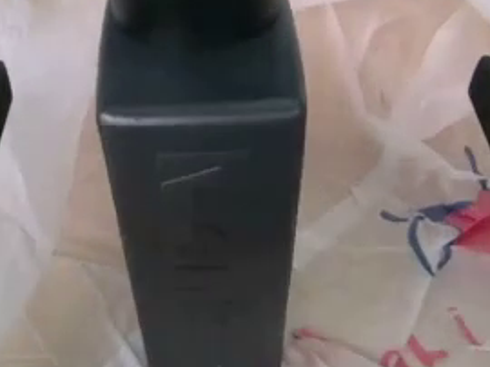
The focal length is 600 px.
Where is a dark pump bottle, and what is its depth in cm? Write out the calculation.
Position in the image: (200, 73)
Opposite edges: (99, 93), (302, 80)
Apparent size = √((302 - 99)² + (93 - 80)²) = 203 px
Physical size ≈ 3.4 cm
Depth = focal length · physical size / apparent size = 600 · 3.4 / 203 = 10.0 cm
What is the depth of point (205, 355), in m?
0.14
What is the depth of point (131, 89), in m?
0.10
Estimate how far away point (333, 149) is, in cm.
22.0
